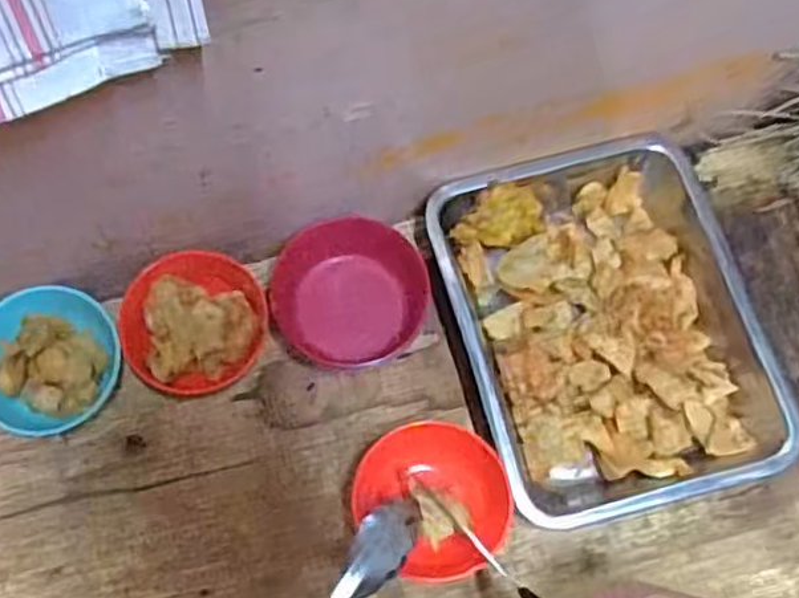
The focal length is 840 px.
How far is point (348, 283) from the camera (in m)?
0.64
